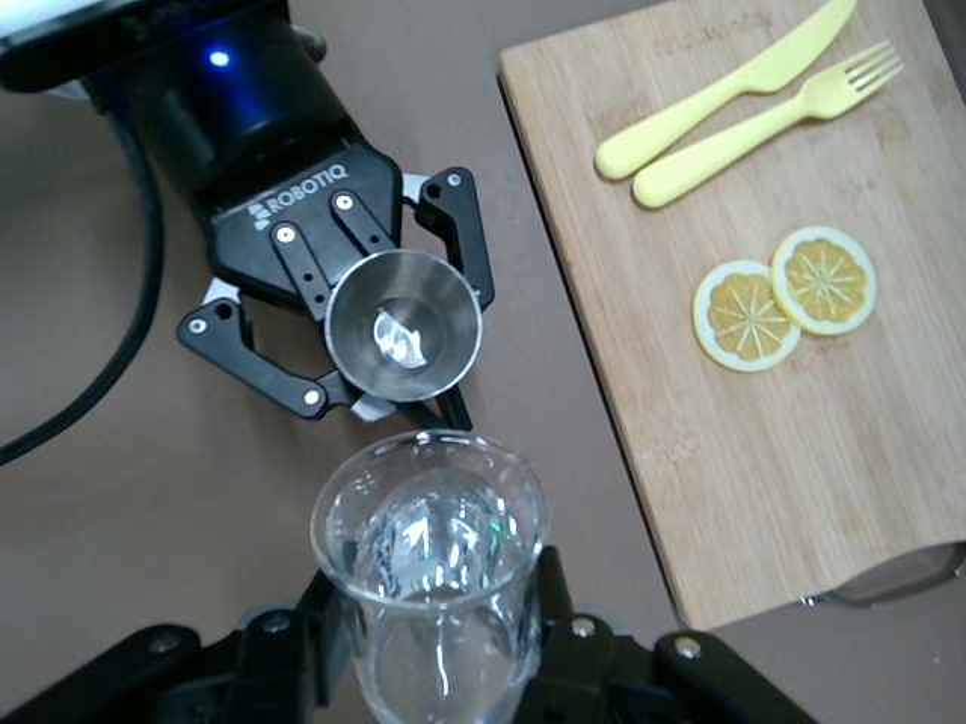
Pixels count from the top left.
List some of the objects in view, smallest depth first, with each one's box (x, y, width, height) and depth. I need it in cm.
1. wooden cutting board: [501, 0, 465, 627], 30.0 cm
2. lemon slice: [771, 226, 106, 109], 30.2 cm
3. lemon slice: [693, 259, 108, 114], 30.3 cm
4. yellow knife: [595, 0, 262, 179], 30.6 cm
5. yellow fork: [632, 41, 272, 167], 31.1 cm

